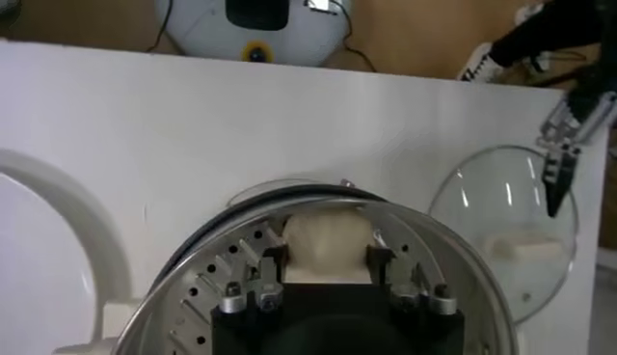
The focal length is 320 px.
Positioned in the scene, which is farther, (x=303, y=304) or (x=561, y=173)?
(x=561, y=173)

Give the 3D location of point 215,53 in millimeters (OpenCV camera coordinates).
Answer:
(-267, -352, 878)

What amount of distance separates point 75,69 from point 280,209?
0.295 meters

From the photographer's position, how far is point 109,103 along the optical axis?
1.168ft

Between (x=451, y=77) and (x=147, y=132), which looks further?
(x=451, y=77)

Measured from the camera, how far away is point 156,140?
0.371 metres

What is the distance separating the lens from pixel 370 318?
0.137 meters

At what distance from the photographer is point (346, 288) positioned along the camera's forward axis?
161mm

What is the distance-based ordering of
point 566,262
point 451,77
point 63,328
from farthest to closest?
point 451,77 → point 566,262 → point 63,328

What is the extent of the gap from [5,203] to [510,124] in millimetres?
657

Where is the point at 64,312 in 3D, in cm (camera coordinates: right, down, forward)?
(-27.6, 14.5, 35.2)

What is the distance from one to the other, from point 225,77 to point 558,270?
1.990ft

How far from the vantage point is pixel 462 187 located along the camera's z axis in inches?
18.62

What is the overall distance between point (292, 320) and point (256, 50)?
0.886 metres

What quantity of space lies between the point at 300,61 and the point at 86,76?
0.677 metres

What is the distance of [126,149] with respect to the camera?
0.364 meters

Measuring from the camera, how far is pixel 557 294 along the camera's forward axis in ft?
1.787

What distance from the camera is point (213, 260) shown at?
0.868ft

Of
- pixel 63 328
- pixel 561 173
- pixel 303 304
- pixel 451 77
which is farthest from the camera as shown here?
pixel 451 77

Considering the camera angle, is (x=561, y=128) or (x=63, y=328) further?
(x=63, y=328)

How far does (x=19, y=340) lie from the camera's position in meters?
0.353

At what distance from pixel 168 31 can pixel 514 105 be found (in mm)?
854

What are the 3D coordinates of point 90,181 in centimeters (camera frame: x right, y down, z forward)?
(-25.1, 0.1, 35.9)
